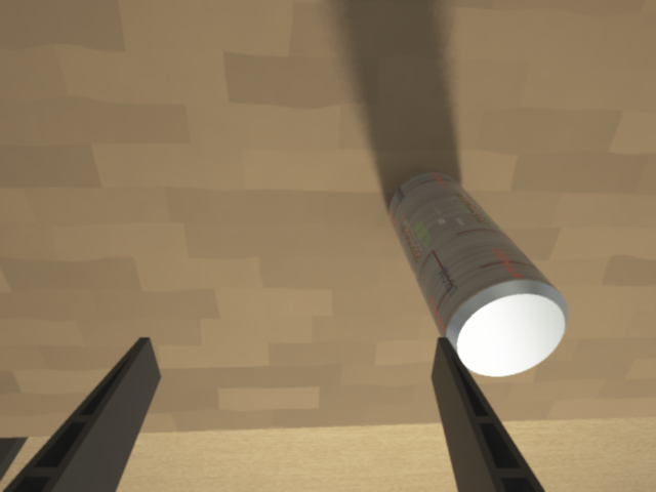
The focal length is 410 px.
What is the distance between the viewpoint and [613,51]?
247 millimetres

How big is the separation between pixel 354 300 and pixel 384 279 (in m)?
0.03

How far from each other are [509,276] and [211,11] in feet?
0.67

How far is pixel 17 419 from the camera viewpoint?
0.37 m

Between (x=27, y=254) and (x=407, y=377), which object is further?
(x=407, y=377)

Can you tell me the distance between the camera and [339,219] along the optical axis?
0.956 ft

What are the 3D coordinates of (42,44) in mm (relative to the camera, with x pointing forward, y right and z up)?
(227, -156, 110)

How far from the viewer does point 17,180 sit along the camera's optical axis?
0.26 metres

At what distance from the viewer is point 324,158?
0.882 ft

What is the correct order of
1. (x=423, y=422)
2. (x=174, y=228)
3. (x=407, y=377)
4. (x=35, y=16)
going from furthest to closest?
(x=423, y=422) → (x=407, y=377) → (x=174, y=228) → (x=35, y=16)

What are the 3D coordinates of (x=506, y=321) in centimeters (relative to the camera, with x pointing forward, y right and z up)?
(17.0, 7.3, -3.1)

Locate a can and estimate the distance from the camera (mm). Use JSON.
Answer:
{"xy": [476, 278], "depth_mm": 173}

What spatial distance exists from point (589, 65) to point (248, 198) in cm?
22.7

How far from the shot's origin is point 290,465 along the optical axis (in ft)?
5.51

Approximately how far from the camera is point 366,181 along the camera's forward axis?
0.28 m

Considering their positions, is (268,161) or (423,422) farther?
(423,422)

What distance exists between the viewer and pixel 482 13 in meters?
0.23

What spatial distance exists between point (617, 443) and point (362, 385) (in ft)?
6.38
